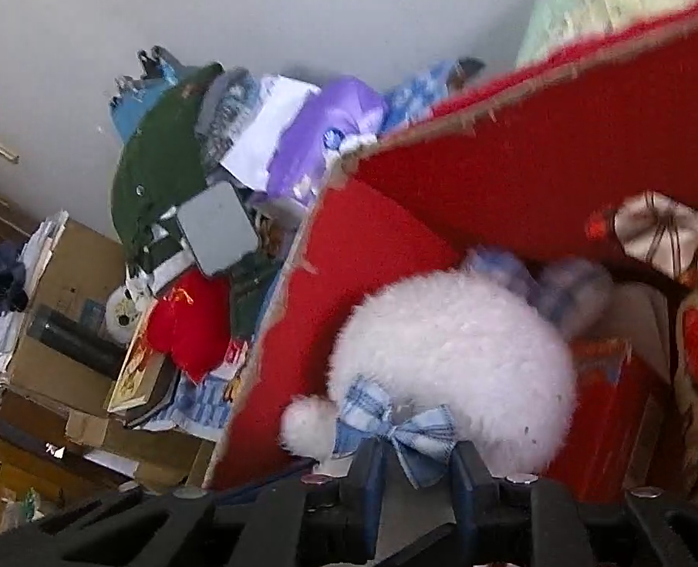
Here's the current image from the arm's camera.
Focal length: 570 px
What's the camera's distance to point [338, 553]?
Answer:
92 mm
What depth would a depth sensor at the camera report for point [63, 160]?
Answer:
1366 mm
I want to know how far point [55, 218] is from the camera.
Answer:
1135 mm
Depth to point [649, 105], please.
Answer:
144 mm
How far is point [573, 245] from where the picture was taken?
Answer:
219 mm
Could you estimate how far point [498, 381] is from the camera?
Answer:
140 mm
